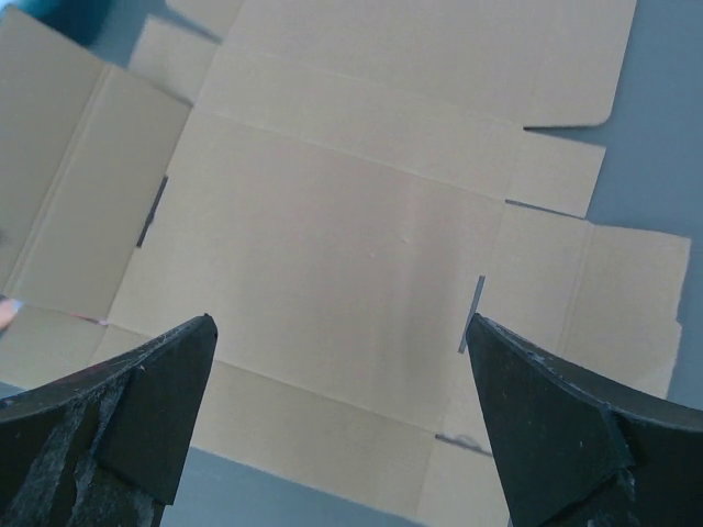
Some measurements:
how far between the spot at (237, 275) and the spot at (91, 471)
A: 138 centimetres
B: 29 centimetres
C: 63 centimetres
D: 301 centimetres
B
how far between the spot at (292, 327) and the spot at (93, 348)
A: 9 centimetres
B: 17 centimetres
B
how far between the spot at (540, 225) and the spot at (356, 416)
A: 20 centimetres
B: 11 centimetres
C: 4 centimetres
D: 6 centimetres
A
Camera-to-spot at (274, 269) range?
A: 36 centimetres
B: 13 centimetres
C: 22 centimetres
A
